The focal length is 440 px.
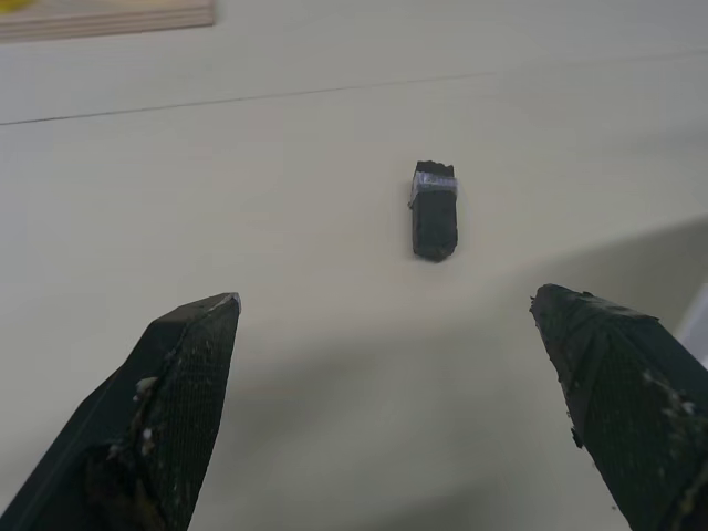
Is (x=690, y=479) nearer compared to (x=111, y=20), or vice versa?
(x=690, y=479)

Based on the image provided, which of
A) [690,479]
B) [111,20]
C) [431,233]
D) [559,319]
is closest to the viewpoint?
[690,479]

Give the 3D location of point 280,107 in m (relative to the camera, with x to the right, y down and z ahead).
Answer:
(-0.038, -0.082, 0.222)

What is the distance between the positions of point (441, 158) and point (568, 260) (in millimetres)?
73

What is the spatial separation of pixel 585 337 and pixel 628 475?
23mm

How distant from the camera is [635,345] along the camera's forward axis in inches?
2.69

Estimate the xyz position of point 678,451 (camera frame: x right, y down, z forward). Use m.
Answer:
(0.044, 0.025, 0.059)

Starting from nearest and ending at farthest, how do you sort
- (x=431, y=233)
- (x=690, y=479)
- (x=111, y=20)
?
(x=690, y=479) < (x=431, y=233) < (x=111, y=20)

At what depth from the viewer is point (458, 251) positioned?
6.87 inches

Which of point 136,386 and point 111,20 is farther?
point 111,20

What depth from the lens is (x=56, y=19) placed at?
23.7 cm

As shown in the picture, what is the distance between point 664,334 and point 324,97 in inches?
7.79

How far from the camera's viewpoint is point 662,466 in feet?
0.202

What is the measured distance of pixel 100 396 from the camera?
63 mm

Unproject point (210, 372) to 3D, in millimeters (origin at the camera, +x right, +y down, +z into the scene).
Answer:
(-27, 20, 81)

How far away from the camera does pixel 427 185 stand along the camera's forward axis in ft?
0.554

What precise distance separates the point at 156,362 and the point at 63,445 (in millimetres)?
15

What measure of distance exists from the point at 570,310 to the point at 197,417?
73 millimetres

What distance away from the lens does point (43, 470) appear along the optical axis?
5.5 cm

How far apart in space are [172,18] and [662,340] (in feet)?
0.926

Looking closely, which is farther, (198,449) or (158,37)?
(158,37)

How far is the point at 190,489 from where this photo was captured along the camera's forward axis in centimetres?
6.9

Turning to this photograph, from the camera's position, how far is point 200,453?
7.4 centimetres
